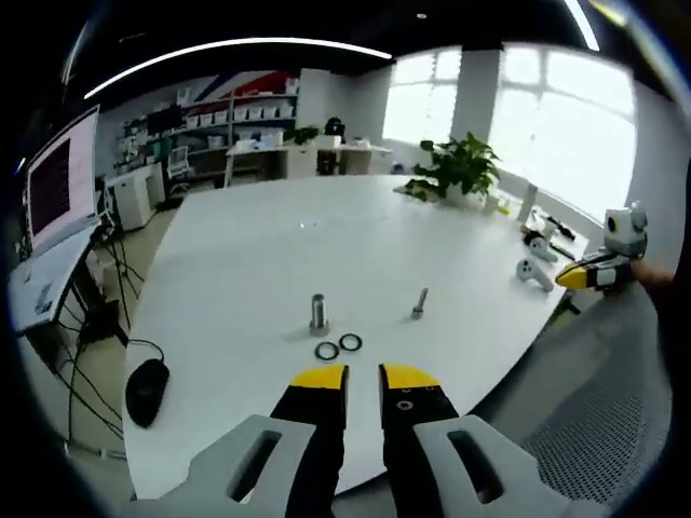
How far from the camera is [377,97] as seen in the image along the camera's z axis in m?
3.80

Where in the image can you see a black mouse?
(147, 390)

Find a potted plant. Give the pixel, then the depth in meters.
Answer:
[459,166], 0.838 meters

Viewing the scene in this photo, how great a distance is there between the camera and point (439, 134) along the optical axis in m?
2.74

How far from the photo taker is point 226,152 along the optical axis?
158.73 inches

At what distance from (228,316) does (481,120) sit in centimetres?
299.8

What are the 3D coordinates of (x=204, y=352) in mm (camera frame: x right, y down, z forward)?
(-234, 135, 268)

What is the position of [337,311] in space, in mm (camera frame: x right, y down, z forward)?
(-37, 82, 382)

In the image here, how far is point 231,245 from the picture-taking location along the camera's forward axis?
519 millimetres

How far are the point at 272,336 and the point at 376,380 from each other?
0.549ft

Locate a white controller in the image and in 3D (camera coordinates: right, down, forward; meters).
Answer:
(533,272), at (0.477, 0.026, 0.492)

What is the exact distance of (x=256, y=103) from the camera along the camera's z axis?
3818mm

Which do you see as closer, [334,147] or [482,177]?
[482,177]

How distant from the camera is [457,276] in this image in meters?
0.50

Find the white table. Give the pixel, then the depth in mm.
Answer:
(259, 249), 515 mm

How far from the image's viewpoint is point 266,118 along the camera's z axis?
405.6 centimetres

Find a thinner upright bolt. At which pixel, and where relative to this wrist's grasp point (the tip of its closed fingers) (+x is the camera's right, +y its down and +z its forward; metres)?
(418, 304), offset (0.102, 0.020, 0.250)

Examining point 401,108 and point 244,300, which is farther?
point 401,108

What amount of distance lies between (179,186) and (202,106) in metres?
2.09

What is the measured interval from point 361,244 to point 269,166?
14.067 ft

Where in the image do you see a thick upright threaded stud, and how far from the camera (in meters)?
(316,312), 0.313 meters

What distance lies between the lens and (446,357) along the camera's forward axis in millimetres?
315

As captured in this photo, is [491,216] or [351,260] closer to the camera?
[351,260]
